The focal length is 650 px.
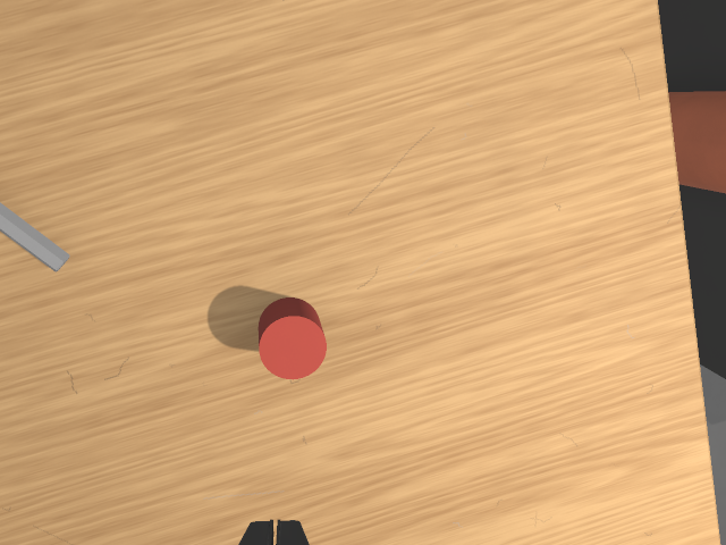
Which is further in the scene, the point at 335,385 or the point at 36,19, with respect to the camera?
the point at 335,385

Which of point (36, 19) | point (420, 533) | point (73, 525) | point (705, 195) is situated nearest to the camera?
point (36, 19)

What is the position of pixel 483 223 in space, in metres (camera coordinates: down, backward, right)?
(-0.021, -0.282, 0.051)

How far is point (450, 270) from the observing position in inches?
11.20

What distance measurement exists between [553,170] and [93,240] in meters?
0.19

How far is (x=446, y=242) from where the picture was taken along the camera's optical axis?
0.922 ft

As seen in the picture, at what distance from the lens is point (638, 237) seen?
0.969 ft

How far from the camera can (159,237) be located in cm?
26.0

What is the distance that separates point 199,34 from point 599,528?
29.6 centimetres

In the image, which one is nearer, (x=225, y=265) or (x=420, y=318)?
(x=225, y=265)

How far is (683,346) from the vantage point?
0.31 meters

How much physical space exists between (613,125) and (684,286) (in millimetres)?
84

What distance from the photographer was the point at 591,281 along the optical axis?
29.7 centimetres

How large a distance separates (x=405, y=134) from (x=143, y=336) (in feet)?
0.45

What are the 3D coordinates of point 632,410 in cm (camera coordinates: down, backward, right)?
(6.6, -31.8, 12.8)

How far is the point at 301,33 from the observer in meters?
0.25

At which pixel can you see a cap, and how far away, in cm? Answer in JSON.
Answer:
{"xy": [290, 338], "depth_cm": 25.4}

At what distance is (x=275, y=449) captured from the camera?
0.29 m
